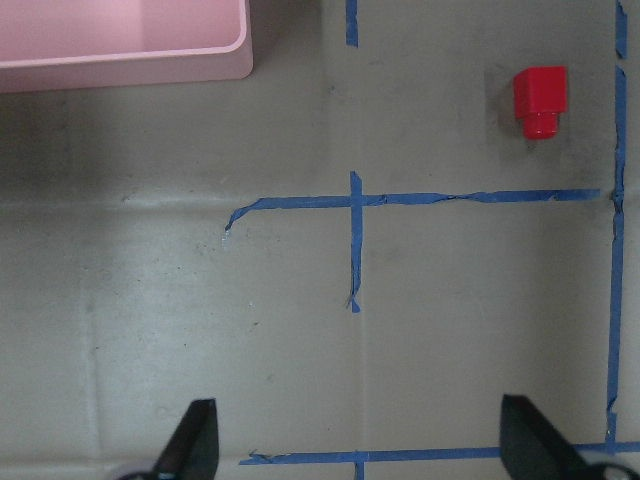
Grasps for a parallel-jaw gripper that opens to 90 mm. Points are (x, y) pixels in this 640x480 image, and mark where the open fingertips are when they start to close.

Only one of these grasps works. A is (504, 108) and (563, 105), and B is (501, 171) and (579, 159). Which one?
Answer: A

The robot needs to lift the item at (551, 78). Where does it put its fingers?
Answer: [[494, 105], [573, 95]]

